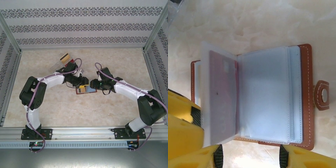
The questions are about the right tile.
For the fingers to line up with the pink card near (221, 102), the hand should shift 2.9 centimeters to the left.
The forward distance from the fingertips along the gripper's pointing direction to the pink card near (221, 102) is 6.4 centimeters.
